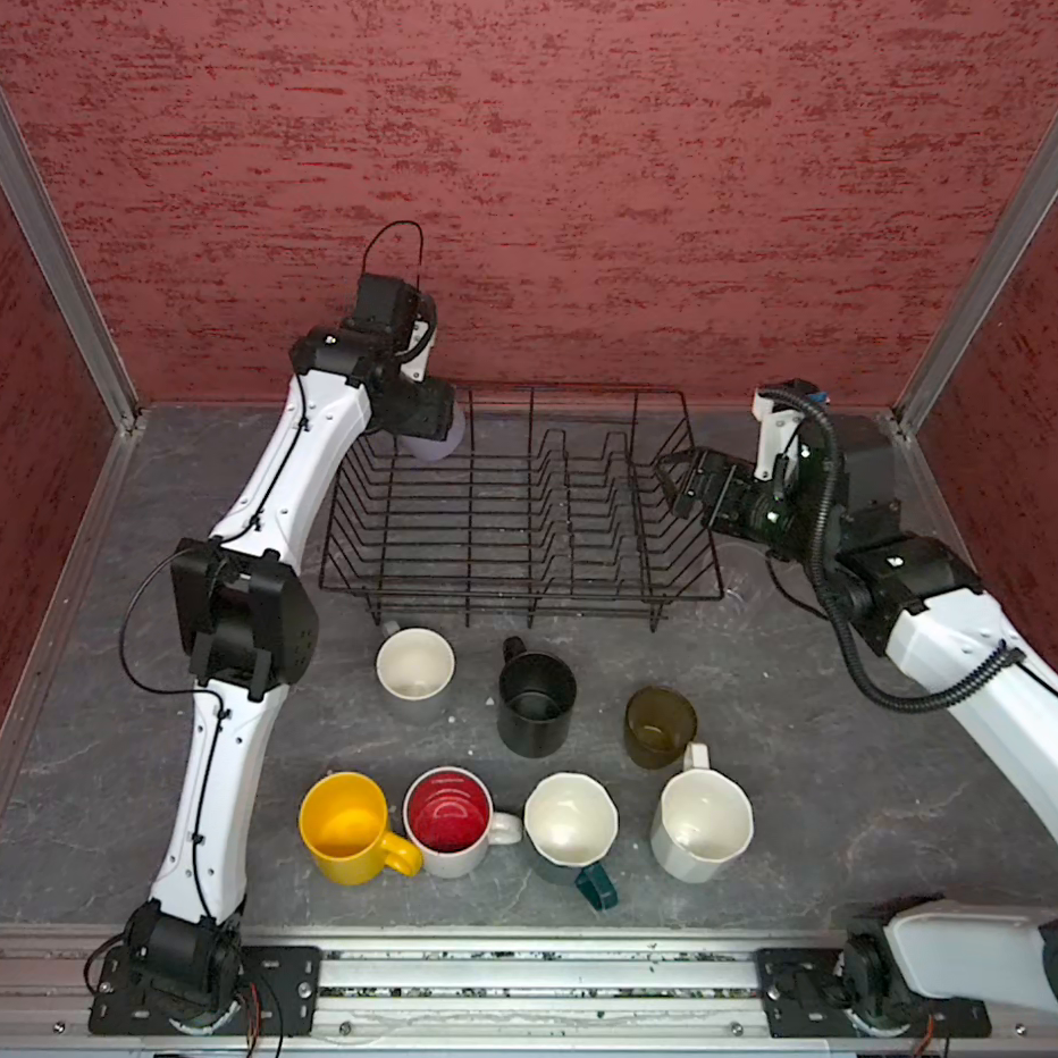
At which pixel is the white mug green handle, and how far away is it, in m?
(572, 819), 0.825 m
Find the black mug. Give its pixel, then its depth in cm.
(536, 691), 91.3 cm
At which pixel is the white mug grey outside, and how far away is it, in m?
(411, 662), 0.909 m
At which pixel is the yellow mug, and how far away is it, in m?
(344, 817), 0.840 m
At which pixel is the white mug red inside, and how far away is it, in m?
(451, 815), 0.856 m
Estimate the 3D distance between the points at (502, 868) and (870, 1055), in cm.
35.9
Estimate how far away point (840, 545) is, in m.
0.61
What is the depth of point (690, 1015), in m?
0.75
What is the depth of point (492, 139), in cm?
93.9
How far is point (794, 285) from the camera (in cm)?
110.7
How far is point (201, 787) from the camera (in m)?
0.65
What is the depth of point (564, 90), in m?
0.89
